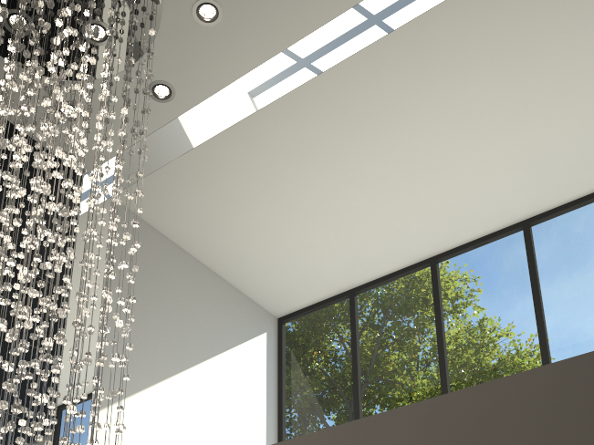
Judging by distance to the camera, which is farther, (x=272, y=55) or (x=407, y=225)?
(x=407, y=225)

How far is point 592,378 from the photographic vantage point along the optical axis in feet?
11.5

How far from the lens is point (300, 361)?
7792 millimetres

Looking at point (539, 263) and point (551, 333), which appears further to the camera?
point (539, 263)

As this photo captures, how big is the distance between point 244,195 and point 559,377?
12.1 feet

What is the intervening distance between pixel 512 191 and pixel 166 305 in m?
3.01

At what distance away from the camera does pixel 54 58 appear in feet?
14.8

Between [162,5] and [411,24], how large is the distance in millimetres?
1569

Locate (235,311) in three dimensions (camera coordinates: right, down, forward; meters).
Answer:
(-0.59, 0.83, 7.66)

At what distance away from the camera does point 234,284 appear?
779cm

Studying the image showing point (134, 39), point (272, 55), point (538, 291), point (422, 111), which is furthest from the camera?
point (538, 291)

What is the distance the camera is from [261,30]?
561 centimetres

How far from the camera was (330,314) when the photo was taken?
7889 millimetres

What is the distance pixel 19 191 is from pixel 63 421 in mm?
2153

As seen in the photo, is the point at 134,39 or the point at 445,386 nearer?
the point at 134,39

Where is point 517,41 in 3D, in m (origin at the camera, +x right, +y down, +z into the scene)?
(1.43, -1.11, 5.71)

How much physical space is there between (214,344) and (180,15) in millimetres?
2836

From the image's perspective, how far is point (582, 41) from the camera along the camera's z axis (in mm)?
5723

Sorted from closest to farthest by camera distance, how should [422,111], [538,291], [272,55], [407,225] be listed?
[272,55]
[422,111]
[538,291]
[407,225]

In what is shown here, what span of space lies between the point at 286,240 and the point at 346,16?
2.24m

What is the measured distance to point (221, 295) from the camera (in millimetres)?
7554

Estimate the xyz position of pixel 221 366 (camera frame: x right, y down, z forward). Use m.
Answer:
(-0.69, 1.26, 7.11)

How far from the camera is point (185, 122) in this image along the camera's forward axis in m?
6.19
